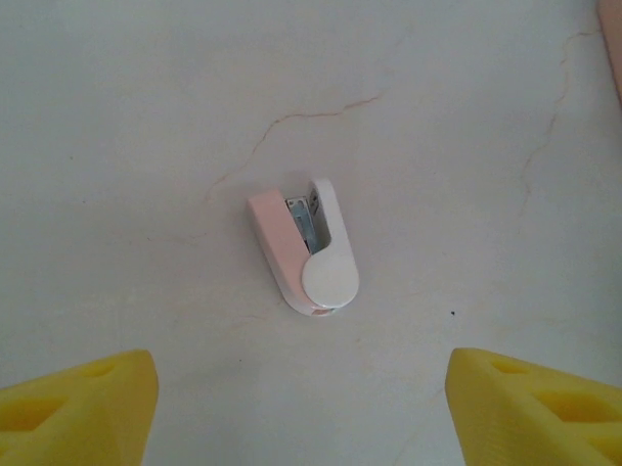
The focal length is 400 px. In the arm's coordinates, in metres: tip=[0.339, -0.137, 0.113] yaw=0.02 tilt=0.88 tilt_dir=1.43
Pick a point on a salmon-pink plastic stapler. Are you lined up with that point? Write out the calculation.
Salmon-pink plastic stapler: pixel (300, 230)
Going straight down, the gripper lands at: (263, 382)
Gap right in the picture ≈ 0.013 m
Gap up in the picture ≈ 0.064 m
Picture right, in the arm's axes = (cos(yaw), sin(yaw)) = (cos(0.02), sin(0.02)) = (1.000, 0.020)
Picture up, in the arm's axes = (-sin(yaw), cos(yaw)) = (-0.020, 1.000)
Move = gap right · picture right + gap up · picture up = 0.013 · (1.000, 0.020) + 0.064 · (-0.020, 1.000) = (0.012, 0.064) m
Goal = tip + move = (0.339, -0.137) + (0.012, 0.064) = (0.351, -0.073) m
Length of the move = √(0.012² + 0.064²) = 0.065 m
Lined up (within 0.02 m)? 0.065 ≥ 0.02, so no
